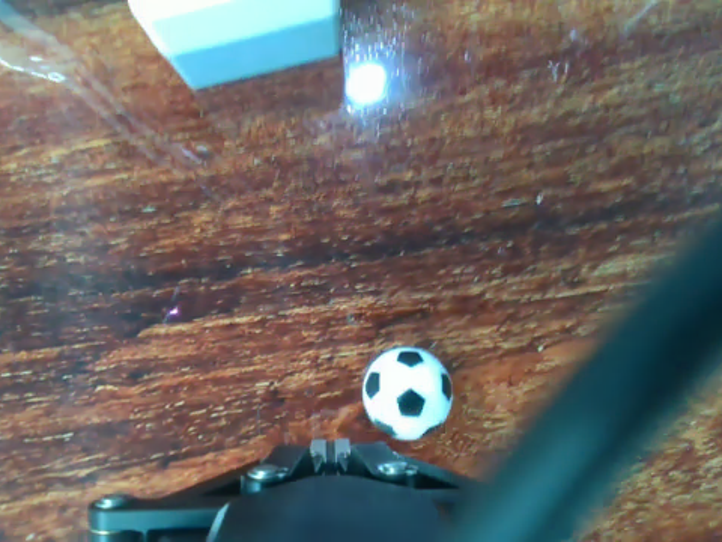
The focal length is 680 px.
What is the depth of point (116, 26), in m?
0.30
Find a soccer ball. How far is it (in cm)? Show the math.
Position in the image: (406, 386)
Edges: (407, 347), (407, 440)
Span in the image = 440 - 347 = 93 px
Actual span ≈ 3.8 cm
Distance = focal length * actual span / span in the image = 680 * 3.8 / 93 = 27.8 cm
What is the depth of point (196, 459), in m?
0.29
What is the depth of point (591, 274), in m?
0.29
